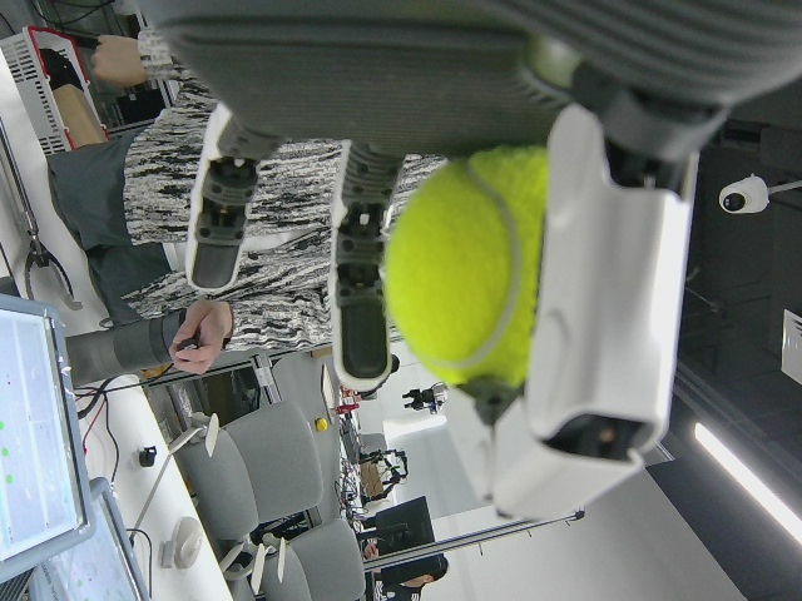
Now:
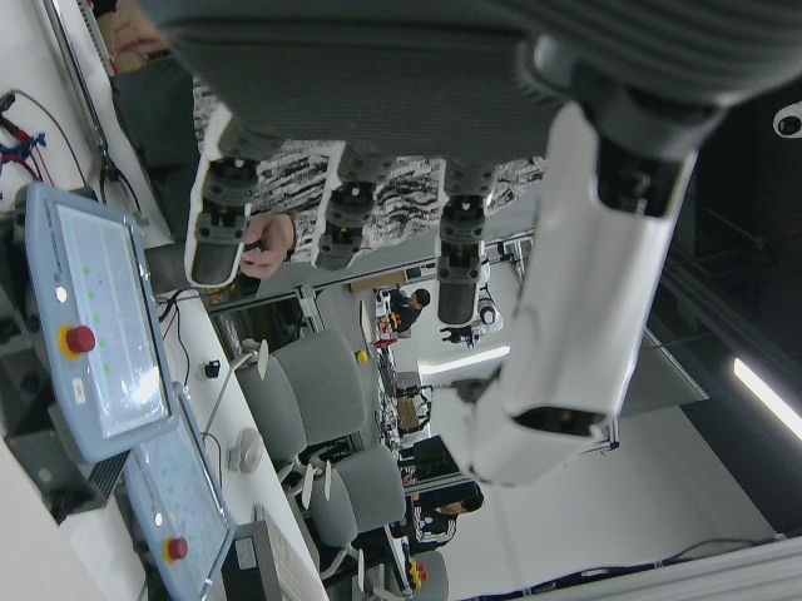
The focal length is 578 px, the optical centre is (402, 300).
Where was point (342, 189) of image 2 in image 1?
moved
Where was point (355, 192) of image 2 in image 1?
moved
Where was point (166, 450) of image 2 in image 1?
[83, 557]
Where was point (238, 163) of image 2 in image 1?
on the gripper
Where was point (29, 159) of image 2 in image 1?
out of view
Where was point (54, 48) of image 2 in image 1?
out of view
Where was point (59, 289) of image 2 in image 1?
out of view
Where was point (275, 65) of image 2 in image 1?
on the gripper
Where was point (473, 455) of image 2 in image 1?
on the gripper
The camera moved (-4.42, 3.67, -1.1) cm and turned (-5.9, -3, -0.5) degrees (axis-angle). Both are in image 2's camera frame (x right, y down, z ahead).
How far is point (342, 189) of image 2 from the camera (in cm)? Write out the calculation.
Same point in image 1: it moved, so can't triangulate
Depth: about 20.2 cm
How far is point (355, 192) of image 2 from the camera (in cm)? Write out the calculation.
Same point in image 1: it moved, so can't triangulate
Depth: about 20.3 cm
